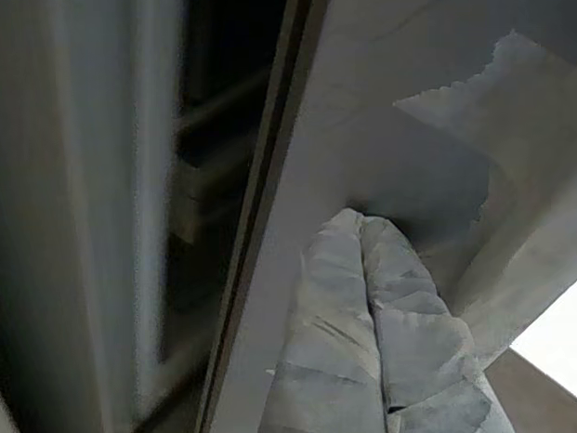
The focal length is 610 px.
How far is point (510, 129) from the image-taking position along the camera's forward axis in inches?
5.49

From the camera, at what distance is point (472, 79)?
0.138 meters

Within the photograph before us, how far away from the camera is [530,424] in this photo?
1.255 meters

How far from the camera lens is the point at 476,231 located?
0.163m

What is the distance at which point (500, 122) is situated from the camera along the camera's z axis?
0.140 m

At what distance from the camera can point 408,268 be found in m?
0.132

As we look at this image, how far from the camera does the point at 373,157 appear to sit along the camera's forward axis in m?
0.163

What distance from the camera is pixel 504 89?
135mm
